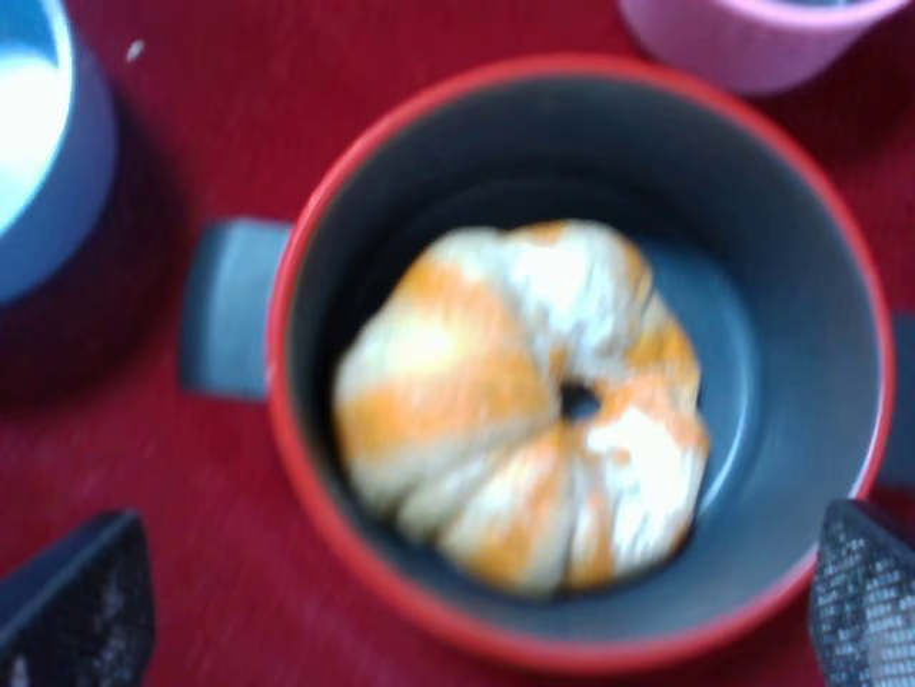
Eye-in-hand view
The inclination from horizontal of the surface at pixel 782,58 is 88°.
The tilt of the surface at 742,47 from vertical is 1°.
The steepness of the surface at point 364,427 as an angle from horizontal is 35°.
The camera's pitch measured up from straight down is 8°.
